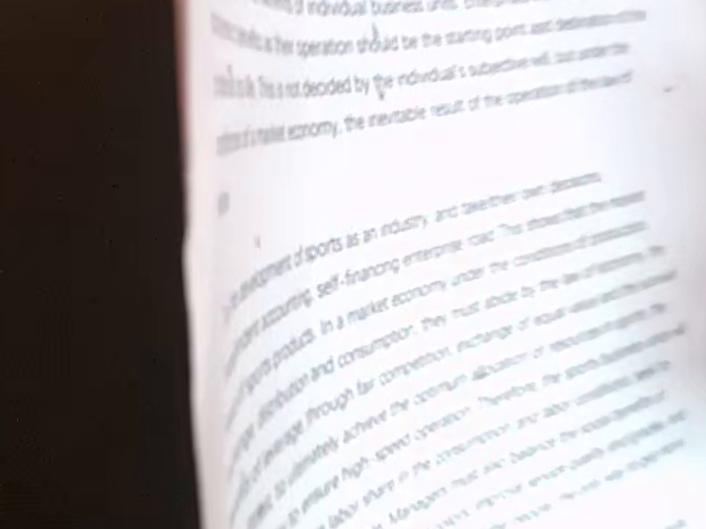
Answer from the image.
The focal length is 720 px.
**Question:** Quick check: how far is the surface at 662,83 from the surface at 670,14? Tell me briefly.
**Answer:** Estimated: 0.02 metres.

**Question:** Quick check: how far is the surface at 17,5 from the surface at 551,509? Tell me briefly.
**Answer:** Estimated: 0.16 metres.

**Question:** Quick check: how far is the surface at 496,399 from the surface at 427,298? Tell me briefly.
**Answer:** Estimated: 0.03 metres.

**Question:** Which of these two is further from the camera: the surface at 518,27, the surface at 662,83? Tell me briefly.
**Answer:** The surface at 662,83, I'd say.

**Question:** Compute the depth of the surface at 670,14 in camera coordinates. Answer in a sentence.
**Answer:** It's 0.24 metres away.

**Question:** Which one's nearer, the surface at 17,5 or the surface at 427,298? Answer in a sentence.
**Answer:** The surface at 17,5 is nearer.

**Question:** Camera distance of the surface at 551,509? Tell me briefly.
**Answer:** Estimated at 0.18 metres.

